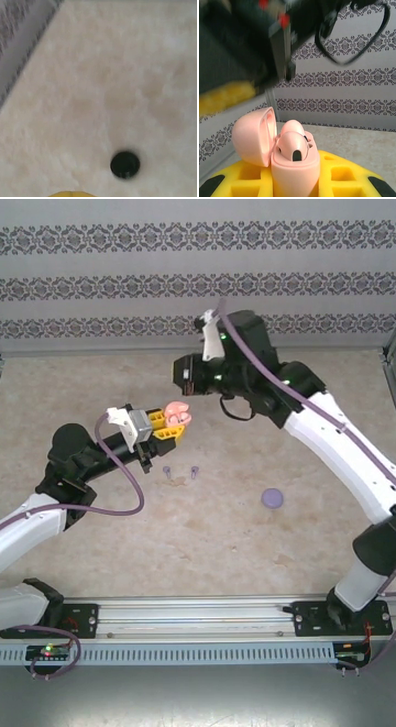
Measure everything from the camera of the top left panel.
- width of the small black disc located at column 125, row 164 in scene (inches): 1.9
